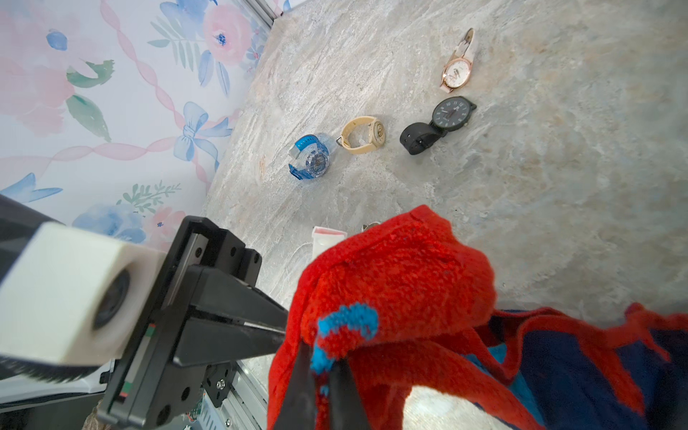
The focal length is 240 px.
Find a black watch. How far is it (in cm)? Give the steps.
Location: (445, 119)
Opposite edges: (405, 147), (469, 101)
Span in the image = √((469 − 405)² + (147 − 101)²) = 79 px
Physical span ≈ 8.6 cm
Distance from the camera = focal length × physical span / span in the image = 240 × 8.6 / 79 = 26.1 cm
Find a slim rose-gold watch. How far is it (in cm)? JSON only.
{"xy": [457, 71], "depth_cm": 27.9}
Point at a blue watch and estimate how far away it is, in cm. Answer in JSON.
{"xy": [310, 158], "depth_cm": 36.8}
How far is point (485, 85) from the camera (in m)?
0.273
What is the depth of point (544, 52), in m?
0.246
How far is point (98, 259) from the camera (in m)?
0.066
